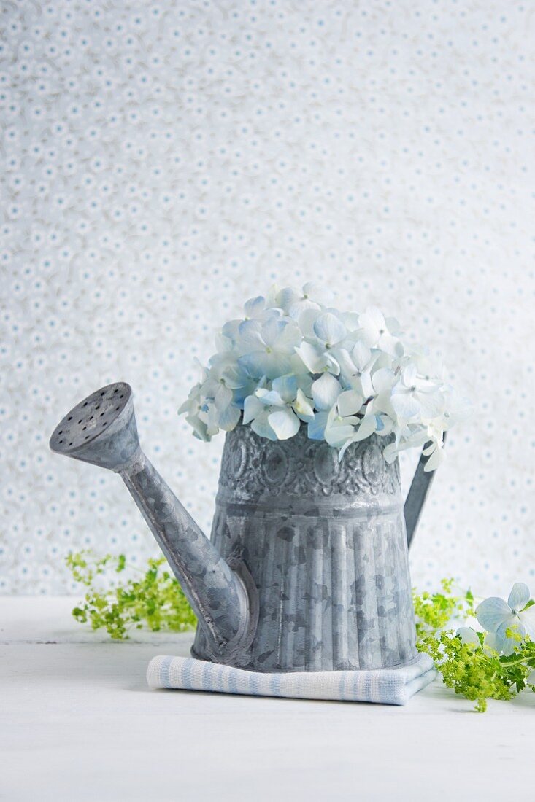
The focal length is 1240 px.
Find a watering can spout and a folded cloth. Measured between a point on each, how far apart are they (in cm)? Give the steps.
Watering can spout: pixel (160, 514), depth ≈ 75.3 cm
Folded cloth: pixel (296, 681), depth ≈ 76.3 cm
Gap in the image plane ≈ 13.2 cm
Depth gap = 76.3 - 75.3 = 1.0 cm
Distance = √(gap in the image plane² + depth gap²) = √(13.2² + 1.0²) = 13.2 cm
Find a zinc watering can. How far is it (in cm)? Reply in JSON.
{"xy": [274, 542], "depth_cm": 78.3}
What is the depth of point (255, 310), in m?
0.811
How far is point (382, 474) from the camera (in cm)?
80.3
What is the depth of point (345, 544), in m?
0.781
